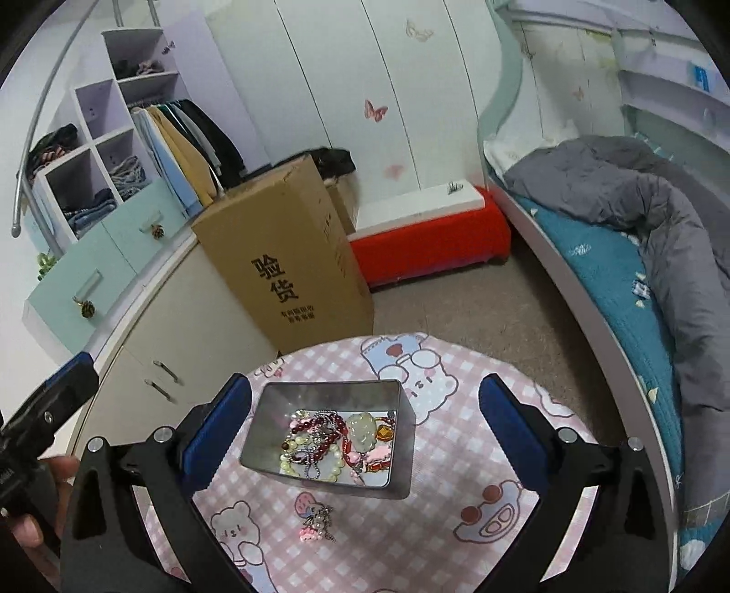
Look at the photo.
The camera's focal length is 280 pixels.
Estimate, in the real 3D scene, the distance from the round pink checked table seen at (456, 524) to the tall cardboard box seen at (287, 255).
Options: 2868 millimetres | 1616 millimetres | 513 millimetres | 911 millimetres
911 millimetres
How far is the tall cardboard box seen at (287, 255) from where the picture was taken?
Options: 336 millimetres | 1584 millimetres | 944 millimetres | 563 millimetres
944 millimetres
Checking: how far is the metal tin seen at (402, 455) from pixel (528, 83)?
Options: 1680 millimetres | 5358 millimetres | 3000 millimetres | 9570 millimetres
1680 millimetres
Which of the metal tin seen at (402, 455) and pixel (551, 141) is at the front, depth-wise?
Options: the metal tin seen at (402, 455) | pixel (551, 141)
the metal tin seen at (402, 455)
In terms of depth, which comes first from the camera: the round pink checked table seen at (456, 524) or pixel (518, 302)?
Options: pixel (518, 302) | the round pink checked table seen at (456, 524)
the round pink checked table seen at (456, 524)
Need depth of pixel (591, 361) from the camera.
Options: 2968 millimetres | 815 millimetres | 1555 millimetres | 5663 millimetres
815 millimetres
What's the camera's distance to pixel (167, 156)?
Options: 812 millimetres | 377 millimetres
812 millimetres
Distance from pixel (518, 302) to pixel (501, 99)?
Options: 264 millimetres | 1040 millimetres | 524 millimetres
1040 millimetres
